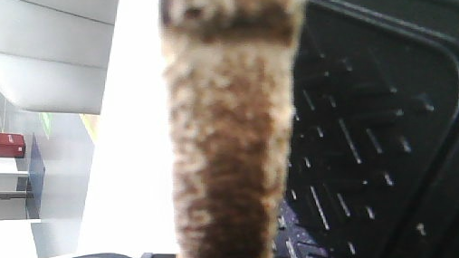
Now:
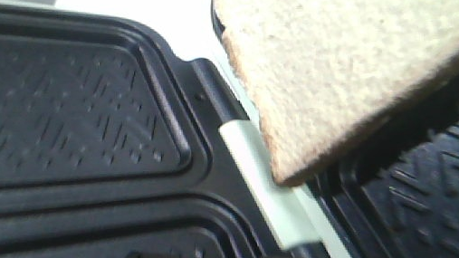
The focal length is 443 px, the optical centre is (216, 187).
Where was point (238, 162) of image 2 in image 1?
out of view
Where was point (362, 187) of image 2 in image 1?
out of view
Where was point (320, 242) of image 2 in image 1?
out of view
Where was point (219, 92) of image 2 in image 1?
out of view
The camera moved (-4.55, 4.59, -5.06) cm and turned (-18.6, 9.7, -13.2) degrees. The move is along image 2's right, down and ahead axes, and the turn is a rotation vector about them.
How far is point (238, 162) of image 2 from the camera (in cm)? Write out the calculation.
Match in image 1: out of view, so can't triangulate
Depth by eye ~ 23.0 cm
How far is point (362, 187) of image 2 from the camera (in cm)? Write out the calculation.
Match in image 1: out of view, so can't triangulate
Depth by eye ~ 20.0 cm
